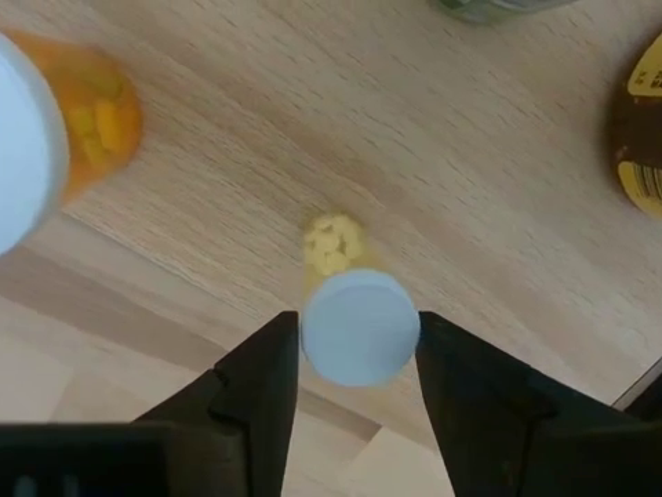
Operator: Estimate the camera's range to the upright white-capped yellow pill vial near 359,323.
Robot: 9.3 cm
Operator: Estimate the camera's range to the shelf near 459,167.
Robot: 15.4 cm
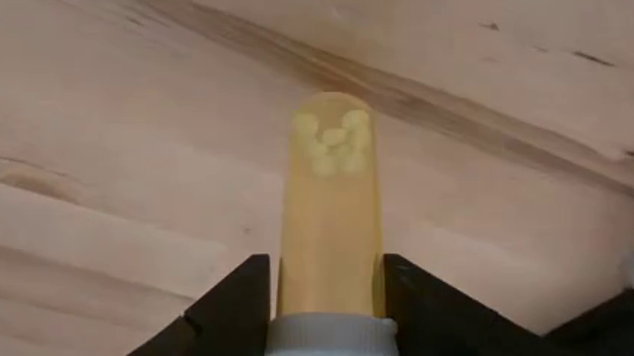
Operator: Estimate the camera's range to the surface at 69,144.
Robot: 15.2 cm
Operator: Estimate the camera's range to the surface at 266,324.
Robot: 9.0 cm
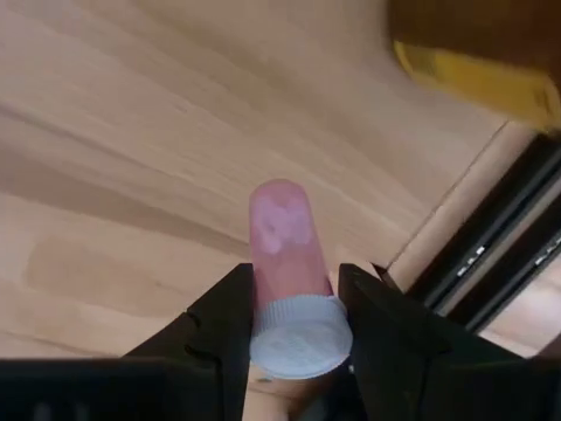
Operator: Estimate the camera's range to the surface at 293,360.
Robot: 9.0 cm
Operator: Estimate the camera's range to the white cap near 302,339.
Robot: 8.8 cm
